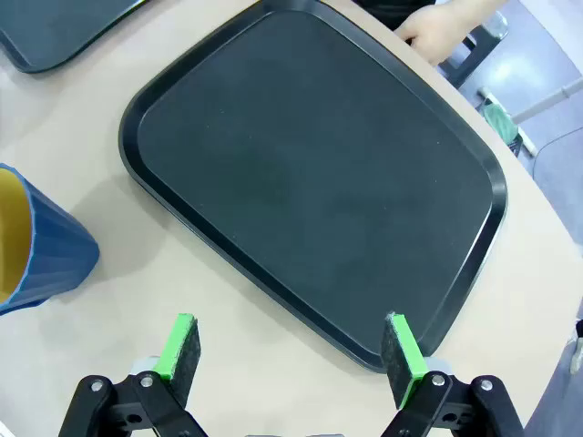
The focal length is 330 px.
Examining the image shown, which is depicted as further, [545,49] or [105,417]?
[545,49]

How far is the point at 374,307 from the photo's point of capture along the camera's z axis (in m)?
0.273

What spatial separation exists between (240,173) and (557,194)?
82.07 inches

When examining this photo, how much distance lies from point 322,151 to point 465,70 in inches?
57.74

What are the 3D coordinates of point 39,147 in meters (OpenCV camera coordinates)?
(-0.232, -0.073, 0.233)

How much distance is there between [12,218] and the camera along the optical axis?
167mm

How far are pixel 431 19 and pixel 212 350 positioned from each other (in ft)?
1.388

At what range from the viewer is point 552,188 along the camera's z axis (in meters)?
1.519

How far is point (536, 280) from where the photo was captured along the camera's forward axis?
0.327 metres

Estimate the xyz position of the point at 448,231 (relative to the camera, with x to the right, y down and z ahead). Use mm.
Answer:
(154, 4, 300)

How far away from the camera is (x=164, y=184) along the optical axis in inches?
9.88

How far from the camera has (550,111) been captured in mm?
1641

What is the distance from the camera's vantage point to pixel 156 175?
0.251 meters

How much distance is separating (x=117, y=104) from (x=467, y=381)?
44.0 centimetres

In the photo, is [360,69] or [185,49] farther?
[360,69]

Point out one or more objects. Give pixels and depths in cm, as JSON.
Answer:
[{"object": "dark blue mug", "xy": [35, 247], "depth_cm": 12.5}]

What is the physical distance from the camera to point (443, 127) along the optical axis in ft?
1.044
